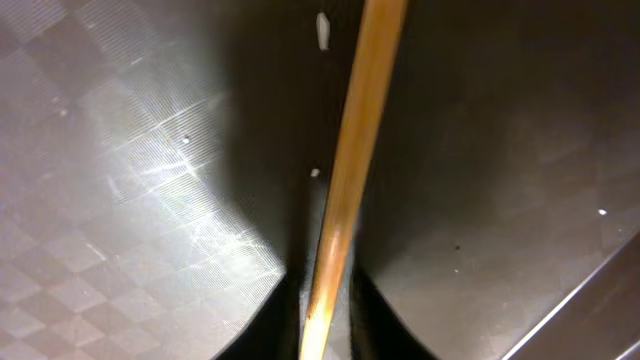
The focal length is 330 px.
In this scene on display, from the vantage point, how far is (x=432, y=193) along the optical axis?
3.17 inches

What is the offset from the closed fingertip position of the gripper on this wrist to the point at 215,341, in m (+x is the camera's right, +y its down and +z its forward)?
(-0.033, 0.019, 0.011)

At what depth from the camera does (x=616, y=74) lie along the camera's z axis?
0.225ft

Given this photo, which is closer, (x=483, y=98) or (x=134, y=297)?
(x=483, y=98)

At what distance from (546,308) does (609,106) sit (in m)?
0.066

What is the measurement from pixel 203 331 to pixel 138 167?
0.059 metres

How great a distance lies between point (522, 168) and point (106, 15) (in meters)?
0.096

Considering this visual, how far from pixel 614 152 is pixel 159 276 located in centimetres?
12.2

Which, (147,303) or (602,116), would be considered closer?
(602,116)

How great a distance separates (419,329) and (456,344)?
0.017 metres

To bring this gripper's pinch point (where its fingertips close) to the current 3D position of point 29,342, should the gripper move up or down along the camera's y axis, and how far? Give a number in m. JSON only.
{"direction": "down", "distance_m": 0.018}

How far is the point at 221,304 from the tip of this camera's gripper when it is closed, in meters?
0.029

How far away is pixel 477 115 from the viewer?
0.235 ft

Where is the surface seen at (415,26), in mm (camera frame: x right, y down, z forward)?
(19, -29, 62)

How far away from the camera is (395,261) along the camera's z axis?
91 mm

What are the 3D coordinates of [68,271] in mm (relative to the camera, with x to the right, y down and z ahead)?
(-70, 26, 90)

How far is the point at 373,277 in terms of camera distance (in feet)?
0.308

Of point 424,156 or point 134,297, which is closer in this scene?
point 424,156

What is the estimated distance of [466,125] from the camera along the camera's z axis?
0.072 metres

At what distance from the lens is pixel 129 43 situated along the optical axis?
0.206 ft

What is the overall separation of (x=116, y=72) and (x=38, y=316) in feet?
0.277

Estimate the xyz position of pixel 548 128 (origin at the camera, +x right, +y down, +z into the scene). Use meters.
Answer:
(0.053, -0.011, 0.074)

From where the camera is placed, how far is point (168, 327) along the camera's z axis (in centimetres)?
10.2

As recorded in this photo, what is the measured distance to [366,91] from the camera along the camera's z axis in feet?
0.213

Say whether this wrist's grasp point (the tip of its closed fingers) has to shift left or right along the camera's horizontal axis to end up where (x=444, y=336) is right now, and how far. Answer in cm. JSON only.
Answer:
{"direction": "right", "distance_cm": 4.3}
